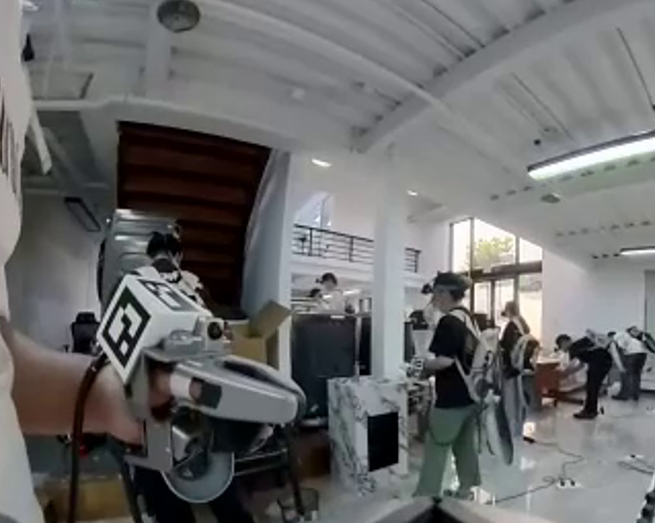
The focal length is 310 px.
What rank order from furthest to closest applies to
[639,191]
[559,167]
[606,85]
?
[639,191], [559,167], [606,85]

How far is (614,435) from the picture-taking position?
79.79 inches

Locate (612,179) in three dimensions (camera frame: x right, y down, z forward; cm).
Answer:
(265.4, -103.1, 228.7)

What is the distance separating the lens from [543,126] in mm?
2182

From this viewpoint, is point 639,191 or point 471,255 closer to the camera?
point 639,191

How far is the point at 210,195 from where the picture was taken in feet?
10.85

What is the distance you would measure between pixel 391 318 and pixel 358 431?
1.11 meters

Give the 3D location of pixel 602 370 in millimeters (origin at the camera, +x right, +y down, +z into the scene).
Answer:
(3531, 1257, 2799)

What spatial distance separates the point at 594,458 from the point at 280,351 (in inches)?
118.42

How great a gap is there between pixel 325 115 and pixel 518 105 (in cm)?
153.5

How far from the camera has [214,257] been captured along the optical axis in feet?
12.64

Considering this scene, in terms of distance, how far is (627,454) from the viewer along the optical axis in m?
1.57

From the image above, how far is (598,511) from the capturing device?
99.9 cm

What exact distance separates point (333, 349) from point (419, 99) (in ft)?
7.09

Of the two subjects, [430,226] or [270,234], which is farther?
[430,226]

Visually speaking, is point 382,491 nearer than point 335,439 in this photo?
Yes

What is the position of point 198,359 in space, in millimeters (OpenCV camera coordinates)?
(-120, 82, 279)

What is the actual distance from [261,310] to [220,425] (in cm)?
250.9

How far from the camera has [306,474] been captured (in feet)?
7.12

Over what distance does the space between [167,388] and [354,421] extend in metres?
1.99

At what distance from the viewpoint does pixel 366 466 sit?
6.180 ft

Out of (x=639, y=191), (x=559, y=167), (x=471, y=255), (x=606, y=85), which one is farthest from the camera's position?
(x=471, y=255)

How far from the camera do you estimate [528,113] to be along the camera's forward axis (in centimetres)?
211.5
